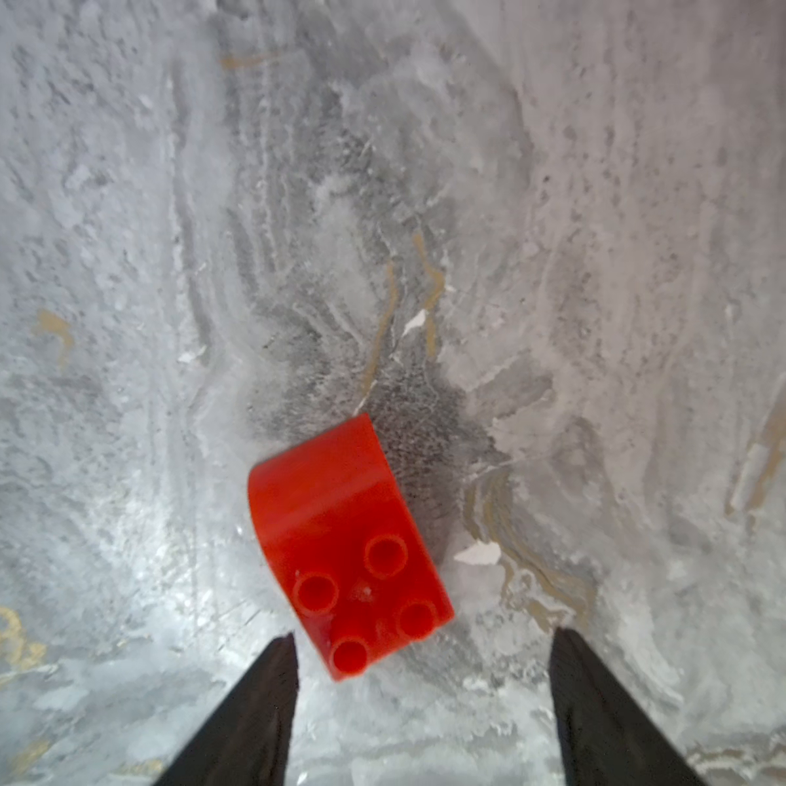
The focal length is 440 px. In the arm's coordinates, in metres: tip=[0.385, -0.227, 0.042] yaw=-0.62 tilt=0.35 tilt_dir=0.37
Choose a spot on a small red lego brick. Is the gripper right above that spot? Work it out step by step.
Small red lego brick: at (337, 533)
Going straight down, the gripper lands at: (421, 640)
Error right in the picture ≈ -0.017 m
Error up in the picture ≈ 0.024 m
Picture right, in the arm's axes = (cos(yaw), sin(yaw)) = (cos(-0.62), sin(-0.62)) = (0.814, -0.581)
Picture up, in the arm's axes = (-sin(yaw), cos(yaw)) = (0.581, 0.814)
Move = error right × picture right + error up × picture up = -0.017 × (0.814, -0.581) + 0.024 × (0.581, 0.814) = (0.000, 0.029) m
New position = tip + move = (0.385, -0.227) + (0.000, 0.029) = (0.385, -0.198) m
Distance to move = √(0.000² + 0.029²) = 0.029 m
Lined up (within 0.02 m)? 0.029 ≥ 0.02, so no
